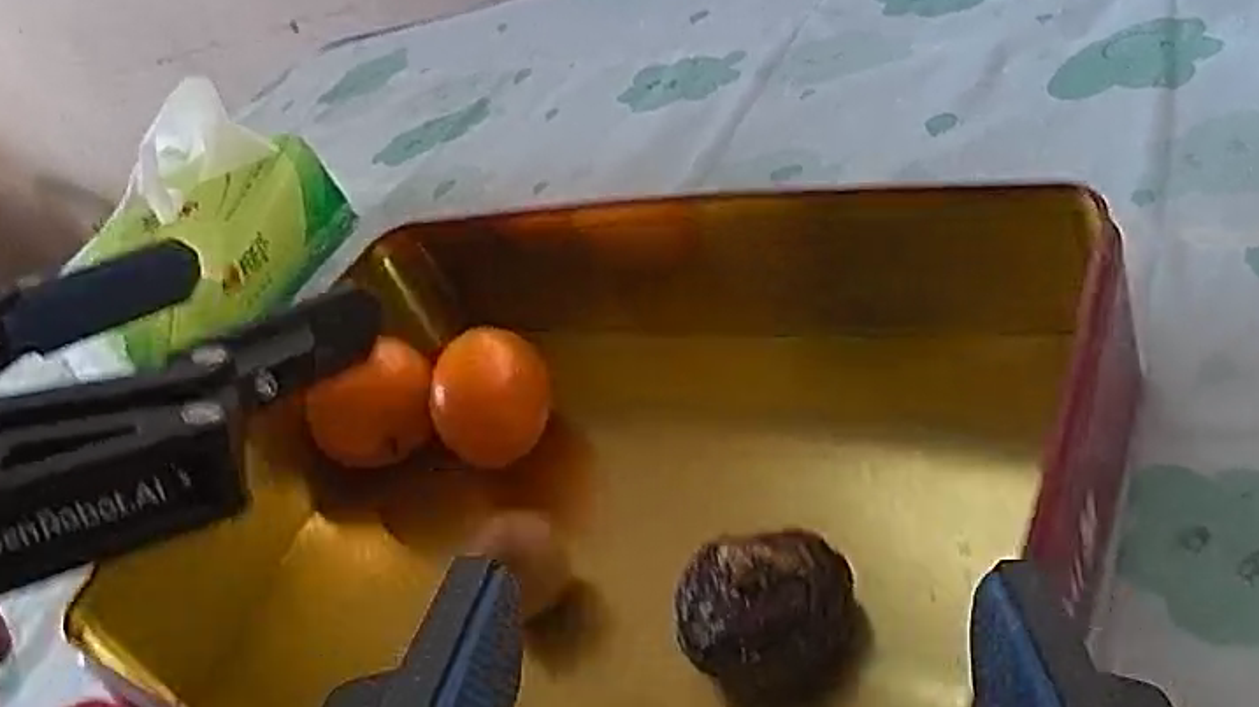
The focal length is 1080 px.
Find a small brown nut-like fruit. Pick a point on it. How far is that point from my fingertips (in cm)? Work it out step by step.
Where the fingertips would meet: pixel (750, 603), depth ≈ 12.9 cm
Small brown nut-like fruit: pixel (769, 621), depth ≈ 20.8 cm
Forward = object depth − fingertip depth = 20.8 − 12.9 = 7.9 cm
Right of the fingertips ≈ 0.5 cm
Down from the fingertips ≈ 2.6 cm
Straight-line distance = √(forward² + right² + down²) = √(7.9² + 0.5² + 2.6²) = 8.3 cm
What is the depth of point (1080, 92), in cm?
35.6
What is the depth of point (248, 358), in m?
0.196
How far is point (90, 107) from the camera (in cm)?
151.1
